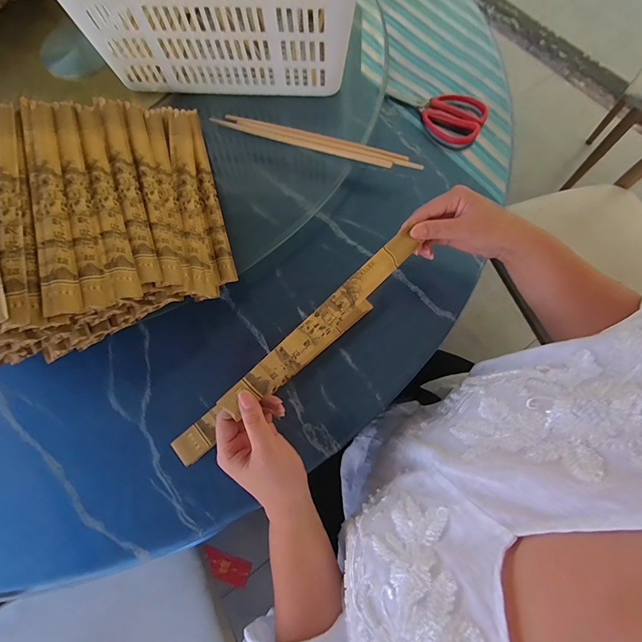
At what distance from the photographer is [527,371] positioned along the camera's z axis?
0.993 ft

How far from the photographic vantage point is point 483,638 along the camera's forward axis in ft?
0.60

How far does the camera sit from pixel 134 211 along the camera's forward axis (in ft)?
1.21

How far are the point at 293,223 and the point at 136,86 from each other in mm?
311

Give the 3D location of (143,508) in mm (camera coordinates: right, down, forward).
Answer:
(-187, 198, 368)

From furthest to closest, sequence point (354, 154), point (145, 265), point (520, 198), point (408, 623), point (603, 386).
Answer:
point (520, 198) > point (354, 154) > point (145, 265) > point (603, 386) > point (408, 623)

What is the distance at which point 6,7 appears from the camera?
589 mm

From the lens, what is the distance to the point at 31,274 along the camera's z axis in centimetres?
30.8

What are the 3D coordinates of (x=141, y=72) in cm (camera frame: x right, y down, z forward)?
(-24.7, -34.2, 48.2)

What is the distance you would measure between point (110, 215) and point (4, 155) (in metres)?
0.12

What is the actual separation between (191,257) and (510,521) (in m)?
0.36

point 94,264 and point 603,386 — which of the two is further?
point 94,264

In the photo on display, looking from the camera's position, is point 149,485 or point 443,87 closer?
point 149,485

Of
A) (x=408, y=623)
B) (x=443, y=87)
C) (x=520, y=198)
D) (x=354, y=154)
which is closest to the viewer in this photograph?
(x=408, y=623)

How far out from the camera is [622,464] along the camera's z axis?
193mm

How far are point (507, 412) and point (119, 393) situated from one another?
0.40 metres

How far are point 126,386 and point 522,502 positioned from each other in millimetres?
405

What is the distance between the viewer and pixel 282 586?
0.32m

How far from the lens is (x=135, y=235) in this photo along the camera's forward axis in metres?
0.36

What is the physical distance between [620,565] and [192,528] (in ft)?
1.16

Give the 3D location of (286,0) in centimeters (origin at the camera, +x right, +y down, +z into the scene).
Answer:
(-3.7, -34.8, 38.0)

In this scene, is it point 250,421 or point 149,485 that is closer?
point 250,421

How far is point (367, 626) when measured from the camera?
9.45 inches
